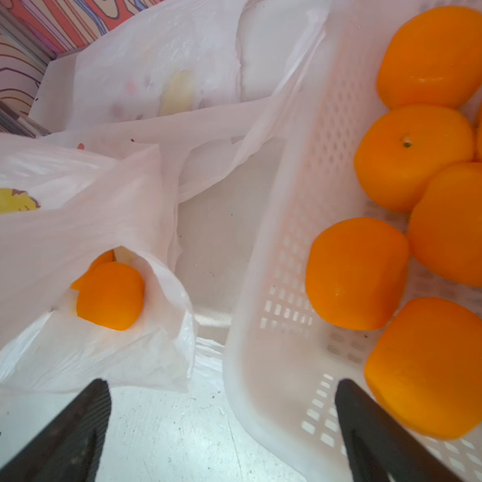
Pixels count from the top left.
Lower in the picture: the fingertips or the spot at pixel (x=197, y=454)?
the spot at pixel (x=197, y=454)
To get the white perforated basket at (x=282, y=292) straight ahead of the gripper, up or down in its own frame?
down
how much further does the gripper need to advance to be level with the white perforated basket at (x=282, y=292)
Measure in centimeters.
9.0 cm
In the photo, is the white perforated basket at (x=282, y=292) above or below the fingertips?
above
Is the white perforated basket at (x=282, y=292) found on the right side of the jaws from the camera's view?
yes
